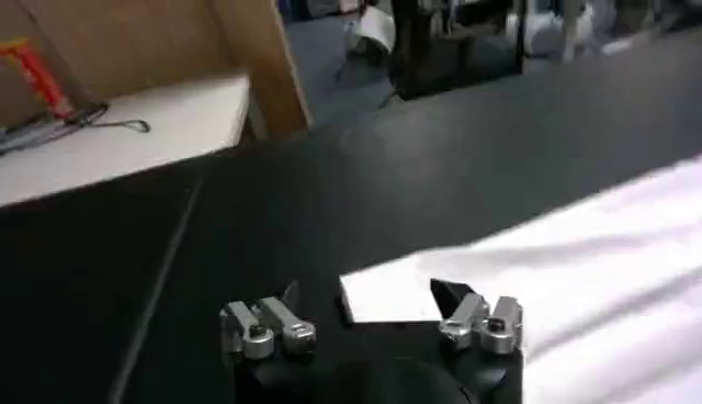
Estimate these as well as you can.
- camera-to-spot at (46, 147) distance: 0.914 metres
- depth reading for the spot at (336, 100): 2.973 metres
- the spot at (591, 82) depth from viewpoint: 0.540 metres
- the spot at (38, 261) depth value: 0.486 metres
